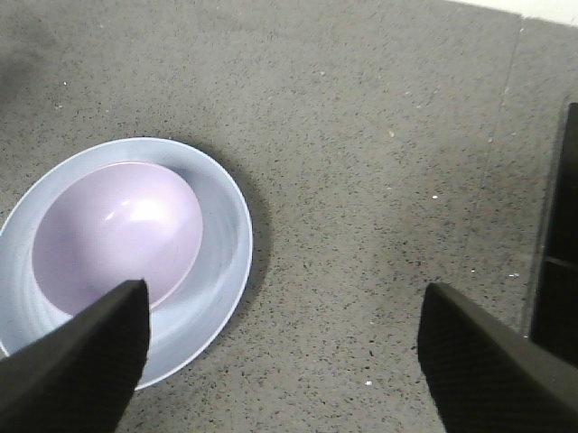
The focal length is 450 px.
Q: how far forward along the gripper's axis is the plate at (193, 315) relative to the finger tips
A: 21.6 centimetres more.
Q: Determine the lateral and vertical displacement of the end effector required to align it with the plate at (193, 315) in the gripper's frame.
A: Go 7.9 centimetres left and 15.1 centimetres down.
